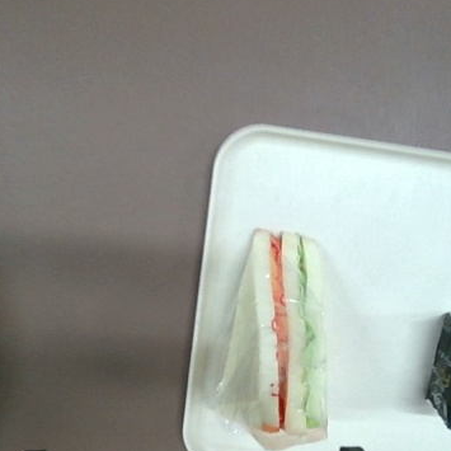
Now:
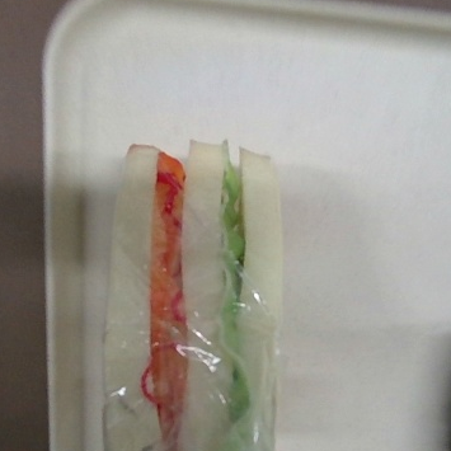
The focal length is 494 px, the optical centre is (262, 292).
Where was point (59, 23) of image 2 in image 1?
[221, 143]
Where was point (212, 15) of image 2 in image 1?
[301, 142]
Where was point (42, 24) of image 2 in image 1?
[211, 143]
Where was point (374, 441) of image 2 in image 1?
[379, 385]
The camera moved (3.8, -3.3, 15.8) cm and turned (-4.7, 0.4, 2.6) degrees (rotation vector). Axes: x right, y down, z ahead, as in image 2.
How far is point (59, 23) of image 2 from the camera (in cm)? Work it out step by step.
In image 1: (221, 143)
Lens distortion: small
With the camera's turn undone = (221, 143) rotated by (4.7, -0.4, -2.6) degrees = (208, 100)
Shift in x = 208 − 59 = 149 px
Pixels from centre = 208 − 262 = -54 px
Depth = (focal length × move right − pixels from centre × move ahead) ÷ shift = (494 × 3.8 − (-54) × 15.8) ÷ 149 = (1877.2 − (-853.2)) ÷ 149 = 2730.4 ÷ 149 = 18.3 cm
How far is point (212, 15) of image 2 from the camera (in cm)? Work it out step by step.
In image 1: (301, 142)
Lens distortion: small
With the camera's turn undone = (301, 142) rotated by (4.7, -0.4, -2.6) degrees = (291, 95)
Shift in y = 95 − 15 = 80 px
Pixels from centre = 95 − 292 = -197 px
Depth = (focal length × move down − pixels from centre × move ahead) ÷ shift = (494 × (-3.3) − (-197) × 15.8) ÷ 80 = (-1630.2 − (-3112.6)) ÷ 80 = 1482.4 ÷ 80 = 18.5 cm
